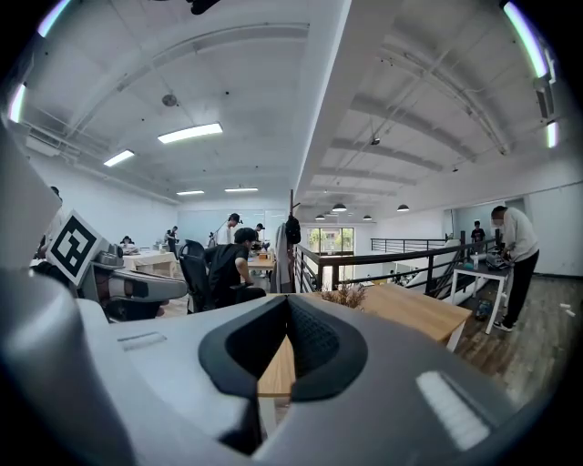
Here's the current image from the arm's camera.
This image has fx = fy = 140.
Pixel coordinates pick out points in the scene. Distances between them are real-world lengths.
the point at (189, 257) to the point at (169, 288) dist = 99cm
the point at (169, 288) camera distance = 14cm
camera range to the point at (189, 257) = 90cm
